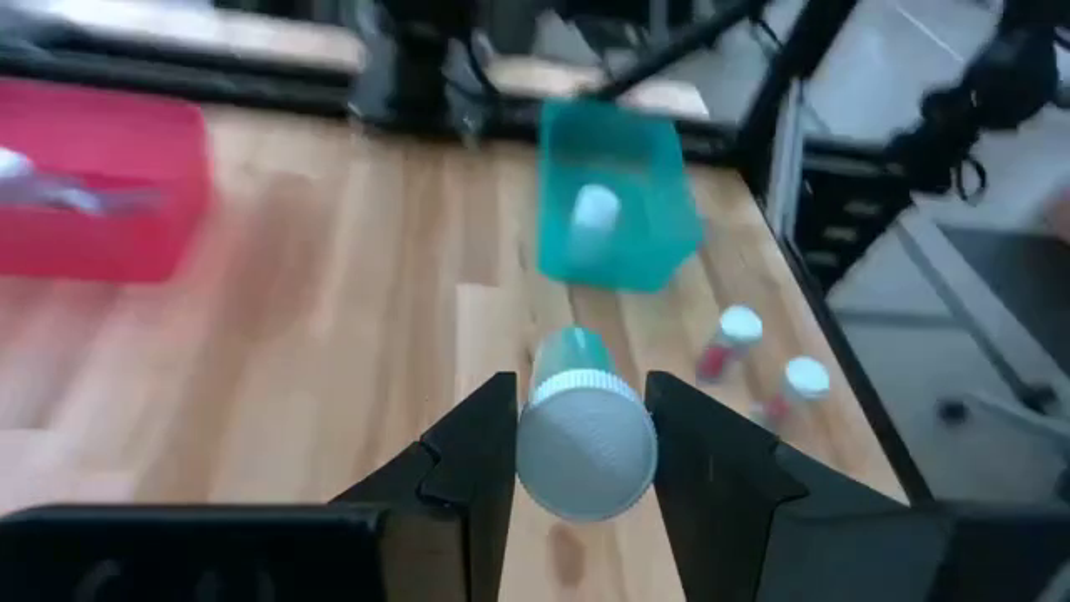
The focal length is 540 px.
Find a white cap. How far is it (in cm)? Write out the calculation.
Location: (585, 435)
Edge pixels: (586, 370), (586, 520)
Span in the image = 520 - 370 = 150 px
Real span ≈ 2.6 cm
Distance from the camera = focal length * real span / span in the image = 540 * 2.6 / 150 = 9.4 cm
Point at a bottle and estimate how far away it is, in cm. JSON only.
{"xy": [738, 336], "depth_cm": 36.9}
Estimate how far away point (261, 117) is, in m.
0.507
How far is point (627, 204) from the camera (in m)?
0.524
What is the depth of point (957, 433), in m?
1.563
